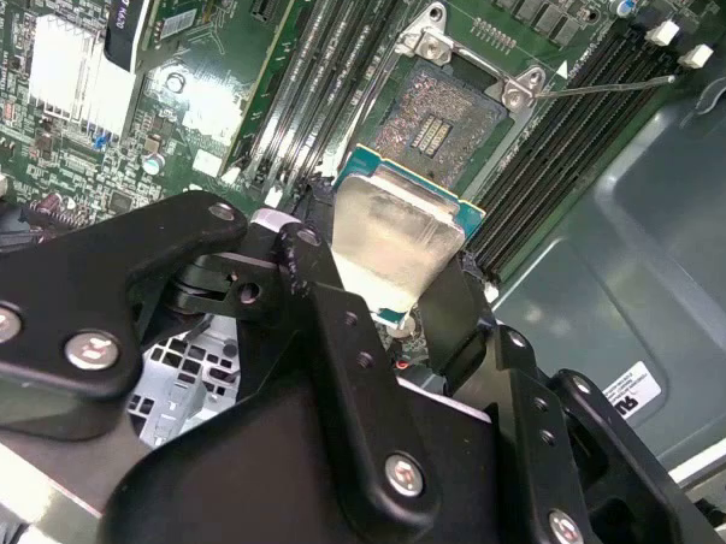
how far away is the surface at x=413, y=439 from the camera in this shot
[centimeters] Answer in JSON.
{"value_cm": 6.8}
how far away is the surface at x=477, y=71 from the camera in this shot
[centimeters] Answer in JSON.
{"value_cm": 22.0}
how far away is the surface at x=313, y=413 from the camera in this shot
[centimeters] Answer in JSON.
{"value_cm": 7.3}
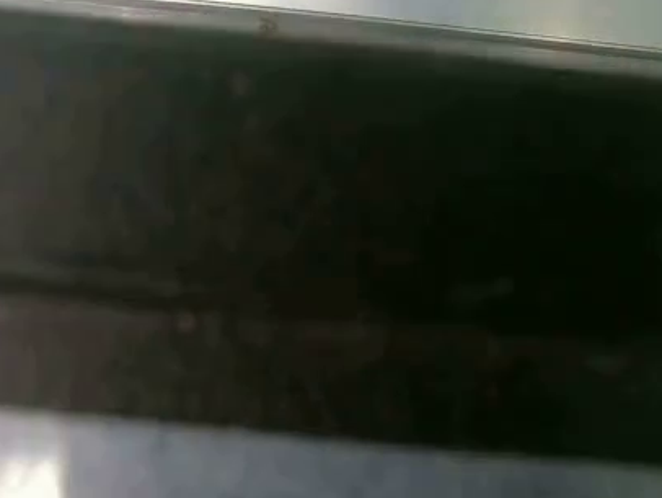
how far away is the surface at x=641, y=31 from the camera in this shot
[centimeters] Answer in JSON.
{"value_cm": 20.5}
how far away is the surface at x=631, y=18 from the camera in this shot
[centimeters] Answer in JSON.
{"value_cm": 20.5}
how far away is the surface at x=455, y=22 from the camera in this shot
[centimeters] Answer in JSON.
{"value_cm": 20.1}
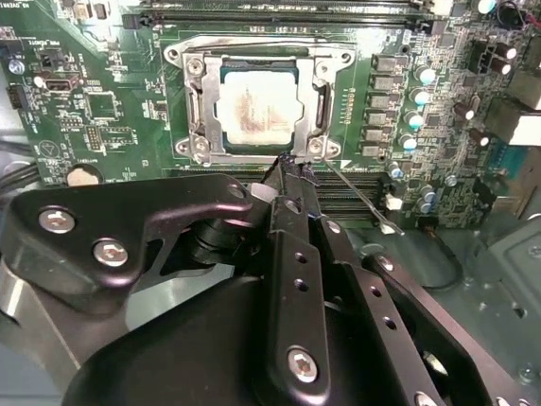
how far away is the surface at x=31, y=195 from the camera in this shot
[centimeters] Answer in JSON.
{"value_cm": 7.0}
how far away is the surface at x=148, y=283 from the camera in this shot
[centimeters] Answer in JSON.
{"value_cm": 9.3}
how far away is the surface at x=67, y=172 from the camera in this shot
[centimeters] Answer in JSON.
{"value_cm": 23.5}
